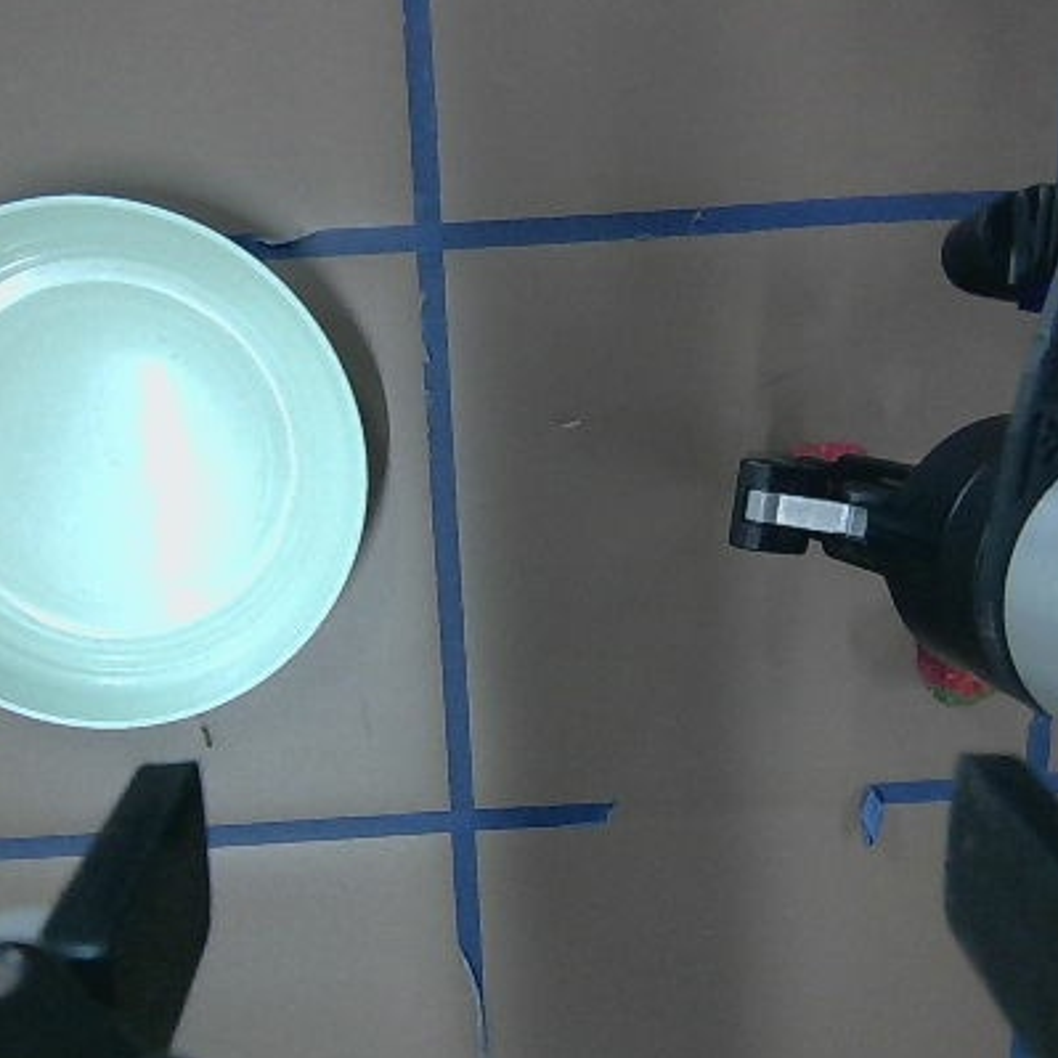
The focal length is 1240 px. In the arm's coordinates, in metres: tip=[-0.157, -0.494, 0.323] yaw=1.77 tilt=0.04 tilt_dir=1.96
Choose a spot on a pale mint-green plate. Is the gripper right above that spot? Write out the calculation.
Pale mint-green plate: at (96, 481)
Going straight down, the gripper lands at: (502, 426)
Error right in the image ≈ -0.154 m
Error up in the image ≈ -0.017 m
Image right, in the arm's axes = (cos(yaw), sin(yaw)) = (cos(1.77), sin(1.77)) = (-0.198, 0.980)
Image up, in the arm's axes = (-sin(yaw), cos(yaw)) = (-0.980, -0.198)
Move = error right × image right + error up × image up = -0.154 × (-0.198, 0.980) + (-0.017) × (-0.980, -0.198) = (0.047, -0.148) m
Goal = tip + move = (-0.157, -0.494) + (0.047, -0.148) = (-0.110, -0.642) m
Length of the move = √(0.047² + (-0.148)²) = 0.155 m
Lined up (within 0.02 m)? 0.155 ≥ 0.02, so no
